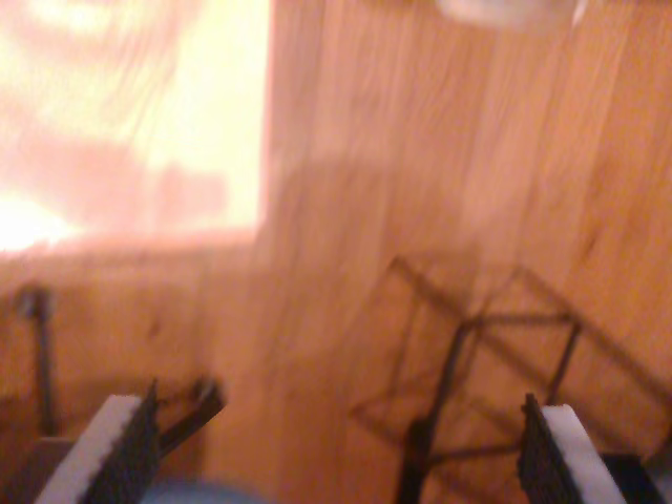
The surface at (308, 464) appears at a camera distance of 397 mm.
In camera coordinates, the surface at (438, 320) has a depth of 395 mm.
In this photo, of the surface at (642, 260) and the surface at (59, 204), the one closer to the camera is the surface at (59, 204).
From where the picture was taken, the surface at (268, 185) is about 306 mm away.
The distance of the surface at (201, 225) from the surface at (438, 320) is about 172 mm.
